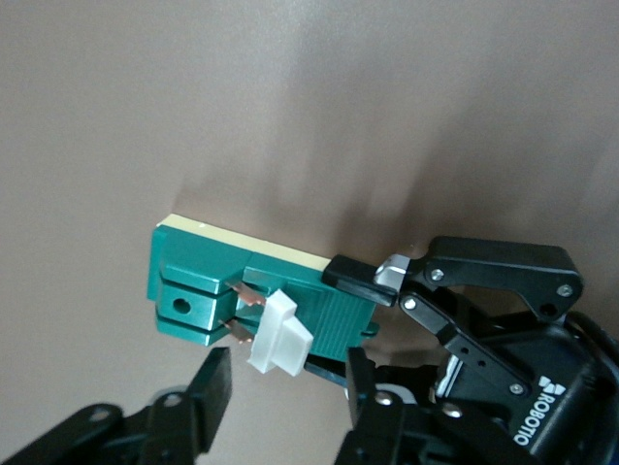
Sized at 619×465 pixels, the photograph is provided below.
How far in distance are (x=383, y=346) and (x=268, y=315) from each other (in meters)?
0.089

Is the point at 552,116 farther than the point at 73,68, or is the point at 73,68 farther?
the point at 73,68

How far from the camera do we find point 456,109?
167 mm

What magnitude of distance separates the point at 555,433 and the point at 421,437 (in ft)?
0.350

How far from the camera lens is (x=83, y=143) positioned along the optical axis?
0.648 ft

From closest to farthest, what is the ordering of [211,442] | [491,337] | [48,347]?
1. [211,442]
2. [491,337]
3. [48,347]

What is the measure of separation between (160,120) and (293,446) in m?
0.228

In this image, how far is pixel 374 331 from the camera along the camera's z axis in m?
0.189

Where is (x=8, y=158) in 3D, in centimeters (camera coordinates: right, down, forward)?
(-16.7, -4.1, 20.7)

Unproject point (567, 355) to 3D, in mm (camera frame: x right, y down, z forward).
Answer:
(108, 52, 155)

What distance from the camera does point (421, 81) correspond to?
165 mm

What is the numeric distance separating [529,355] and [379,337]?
0.079m

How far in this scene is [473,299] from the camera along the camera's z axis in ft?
0.651

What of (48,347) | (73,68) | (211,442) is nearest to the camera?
(211,442)

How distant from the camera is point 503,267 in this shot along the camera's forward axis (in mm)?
149

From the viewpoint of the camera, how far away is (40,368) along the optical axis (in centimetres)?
26.6

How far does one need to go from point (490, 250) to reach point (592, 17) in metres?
0.100

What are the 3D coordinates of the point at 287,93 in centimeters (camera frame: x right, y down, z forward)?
(-1.0, -6.4, 17.4)

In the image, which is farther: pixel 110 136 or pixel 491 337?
pixel 110 136

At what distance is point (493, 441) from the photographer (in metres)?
0.093

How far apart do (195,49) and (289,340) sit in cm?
13.8

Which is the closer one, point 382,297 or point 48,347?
point 382,297

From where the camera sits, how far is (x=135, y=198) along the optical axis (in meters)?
0.205
